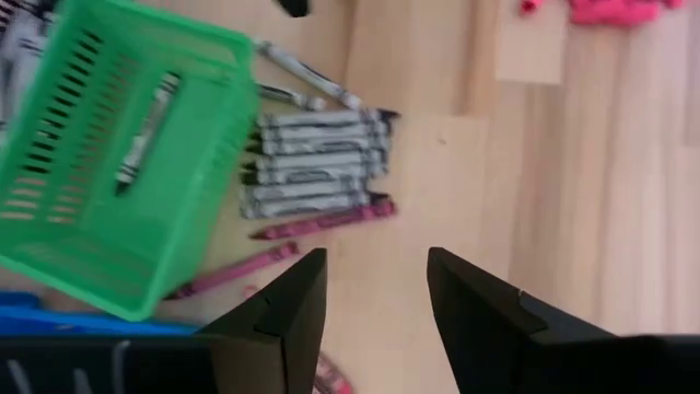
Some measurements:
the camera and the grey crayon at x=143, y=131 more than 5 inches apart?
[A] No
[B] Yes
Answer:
B
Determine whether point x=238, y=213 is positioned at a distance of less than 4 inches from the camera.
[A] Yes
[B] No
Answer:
B
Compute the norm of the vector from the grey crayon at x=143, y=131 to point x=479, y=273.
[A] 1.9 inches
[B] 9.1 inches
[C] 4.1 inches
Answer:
B
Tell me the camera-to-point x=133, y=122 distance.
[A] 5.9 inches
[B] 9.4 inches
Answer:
B
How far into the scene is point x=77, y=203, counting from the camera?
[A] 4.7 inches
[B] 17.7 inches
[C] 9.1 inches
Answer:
C
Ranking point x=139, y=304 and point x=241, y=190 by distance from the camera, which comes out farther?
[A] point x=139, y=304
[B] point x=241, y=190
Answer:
B
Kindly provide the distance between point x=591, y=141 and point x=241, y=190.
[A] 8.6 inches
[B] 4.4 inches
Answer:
A
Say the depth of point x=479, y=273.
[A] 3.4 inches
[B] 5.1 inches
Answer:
A
